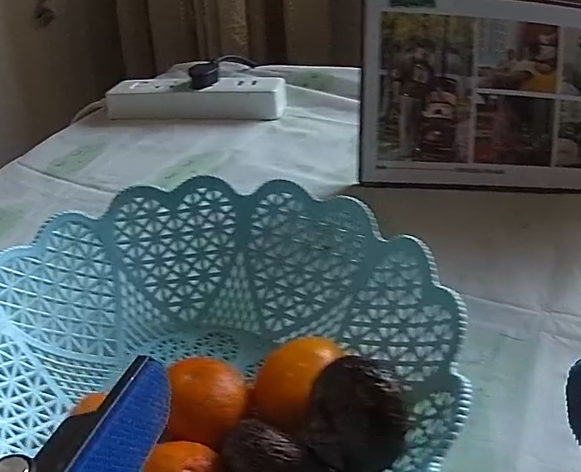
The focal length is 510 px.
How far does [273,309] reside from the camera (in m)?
0.254

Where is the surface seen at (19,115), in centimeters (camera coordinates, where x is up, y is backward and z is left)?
(18.1, -70.9, 43.2)

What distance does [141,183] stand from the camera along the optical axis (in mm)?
383

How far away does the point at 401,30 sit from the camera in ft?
1.078

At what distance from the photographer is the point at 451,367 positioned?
164 mm

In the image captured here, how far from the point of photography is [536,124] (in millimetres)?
333

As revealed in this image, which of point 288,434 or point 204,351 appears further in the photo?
point 204,351

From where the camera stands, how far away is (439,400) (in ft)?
0.509

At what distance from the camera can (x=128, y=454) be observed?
0.093m

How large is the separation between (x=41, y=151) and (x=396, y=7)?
35.0 cm

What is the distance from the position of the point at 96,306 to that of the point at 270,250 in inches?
3.75

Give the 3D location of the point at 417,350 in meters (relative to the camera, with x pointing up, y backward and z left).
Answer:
(-0.044, -0.188, -0.048)

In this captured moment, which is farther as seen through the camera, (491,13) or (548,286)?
(491,13)

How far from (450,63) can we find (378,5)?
2.57 inches

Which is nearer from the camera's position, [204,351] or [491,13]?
[204,351]

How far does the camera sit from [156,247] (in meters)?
0.266

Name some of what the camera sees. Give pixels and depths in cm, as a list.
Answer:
- basket [220,250]: 26.8 cm

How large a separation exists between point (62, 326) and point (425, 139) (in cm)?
26.4
